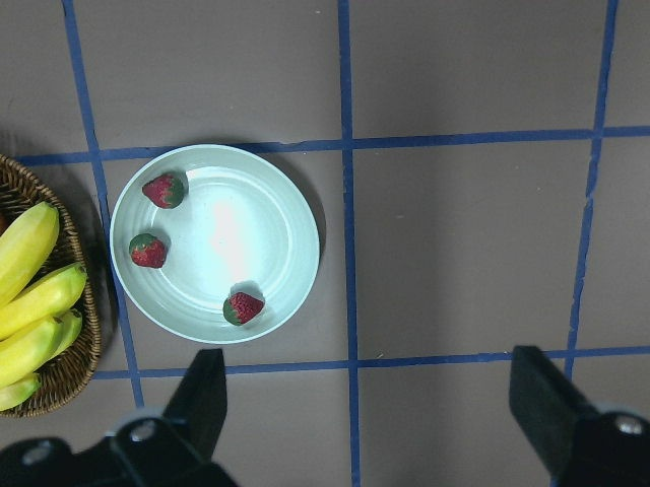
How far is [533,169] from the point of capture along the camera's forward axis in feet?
1.507

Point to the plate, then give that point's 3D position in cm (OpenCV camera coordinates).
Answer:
(244, 222), at (-8.6, -1.9, 46.3)

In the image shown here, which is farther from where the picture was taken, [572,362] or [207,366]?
[572,362]

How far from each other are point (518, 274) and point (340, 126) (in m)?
0.237

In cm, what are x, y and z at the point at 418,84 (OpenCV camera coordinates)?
(7.9, -14.5, 43.5)

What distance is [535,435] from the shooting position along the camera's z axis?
0.414ft

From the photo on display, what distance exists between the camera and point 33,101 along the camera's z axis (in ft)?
1.428

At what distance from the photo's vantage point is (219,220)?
462mm

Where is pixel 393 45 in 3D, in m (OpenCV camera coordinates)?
(0.054, -0.177, 0.426)

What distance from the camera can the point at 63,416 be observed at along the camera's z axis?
53.0cm

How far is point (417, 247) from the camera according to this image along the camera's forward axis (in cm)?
48.0

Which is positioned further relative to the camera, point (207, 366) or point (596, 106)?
point (596, 106)

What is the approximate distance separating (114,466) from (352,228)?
1.286 feet

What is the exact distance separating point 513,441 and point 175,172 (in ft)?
1.565

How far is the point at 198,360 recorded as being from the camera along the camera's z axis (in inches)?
5.25

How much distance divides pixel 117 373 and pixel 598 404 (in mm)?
540

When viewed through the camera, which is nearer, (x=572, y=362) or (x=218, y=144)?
(x=218, y=144)

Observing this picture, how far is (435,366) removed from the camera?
0.521 m
